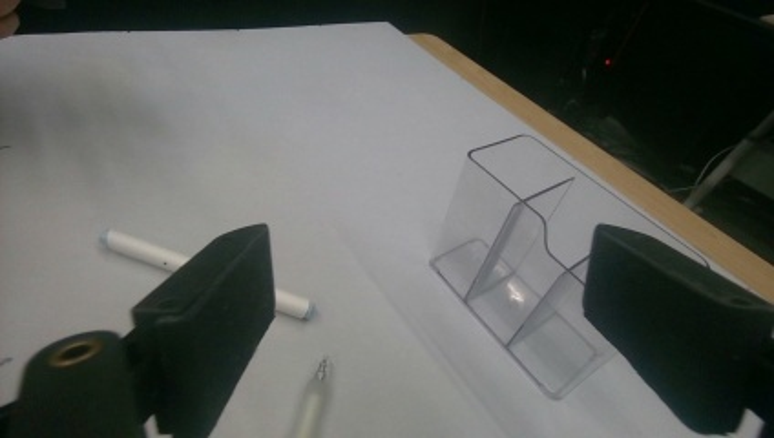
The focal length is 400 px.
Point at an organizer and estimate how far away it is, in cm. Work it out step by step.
Pixel: (482, 256)
Edges: (475, 316), (607, 190)
Size in pixels = sqrt((607 - 475)**2 + (316 - 190)**2) = 182 px
Actual size ~ 11.6 cm
Distance from the camera = focal length * actual size / size in pixels = 400 * 11.6 / 182 = 25.5 cm
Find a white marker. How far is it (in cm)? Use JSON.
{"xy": [119, 241], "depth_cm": 25.5}
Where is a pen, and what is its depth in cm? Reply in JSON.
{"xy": [314, 391], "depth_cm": 22.1}
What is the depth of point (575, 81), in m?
1.812
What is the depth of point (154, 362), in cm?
5.7
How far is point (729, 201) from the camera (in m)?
1.792
